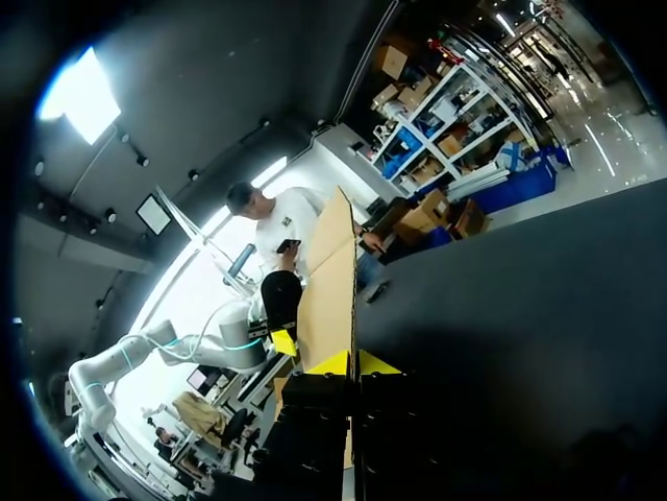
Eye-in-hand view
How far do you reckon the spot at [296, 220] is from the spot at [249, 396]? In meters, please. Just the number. 1.19
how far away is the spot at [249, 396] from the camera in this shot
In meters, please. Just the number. 1.18
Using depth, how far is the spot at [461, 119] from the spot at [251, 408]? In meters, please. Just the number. 3.44
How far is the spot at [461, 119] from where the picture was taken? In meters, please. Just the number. 1.90
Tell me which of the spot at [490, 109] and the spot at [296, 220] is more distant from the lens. spot at [490, 109]
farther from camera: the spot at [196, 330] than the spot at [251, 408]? yep
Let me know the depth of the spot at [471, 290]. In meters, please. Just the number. 0.31
